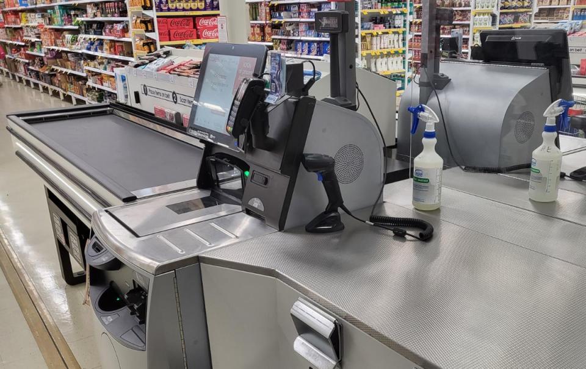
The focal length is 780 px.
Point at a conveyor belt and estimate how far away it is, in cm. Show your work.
Position in the image: (122, 150)
Edge pixels: (28, 127), (198, 169)
Span in the image = √((198 − 28)² + (169 − 127)²) = 175 px
True span ≈ 66.0 cm
Depth = focal length × true span / span in the image = 780 × 66.0 / 175 = 294.2 cm
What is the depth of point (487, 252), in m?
1.923
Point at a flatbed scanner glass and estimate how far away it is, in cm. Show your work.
Position in the image: (171, 211)
Edge pixels: (116, 219), (240, 205)
Span in the image = √((240 − 116)² + (219 − 205)²) = 125 px
True span ≈ 36.2 cm
Depth = focal length × true span / span in the image = 780 × 36.2 / 125 = 225.9 cm
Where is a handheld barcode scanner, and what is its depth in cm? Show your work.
Position in the image: (331, 191)
Edge pixels: (320, 154), (329, 232)
Span in the image = √((329 − 320)² + (232 − 154)²) = 79 px
True span ≈ 20.9 cm
Depth = focal length × true span / span in the image = 780 × 20.9 / 79 = 206.4 cm
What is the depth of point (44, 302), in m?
3.488
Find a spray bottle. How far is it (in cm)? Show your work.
Position in the image: (427, 161)
Edge pixels: (425, 105), (428, 209)
Span in the image = √((428 − 425)² + (209 − 105)²) = 104 px
True span ≈ 28.8 cm
Depth = focal length × true span / span in the image = 780 × 28.8 / 104 = 216.0 cm
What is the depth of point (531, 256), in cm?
189.8
